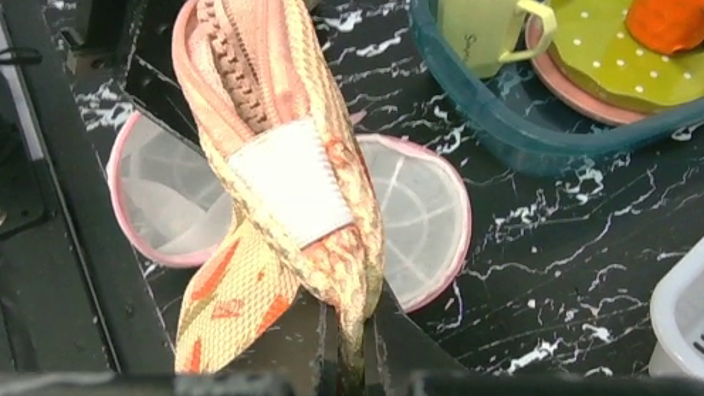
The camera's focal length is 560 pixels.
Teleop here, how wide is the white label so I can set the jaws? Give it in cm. 1.6 cm
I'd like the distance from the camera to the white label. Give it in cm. 10.4 cm
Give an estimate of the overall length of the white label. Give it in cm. 2.3 cm
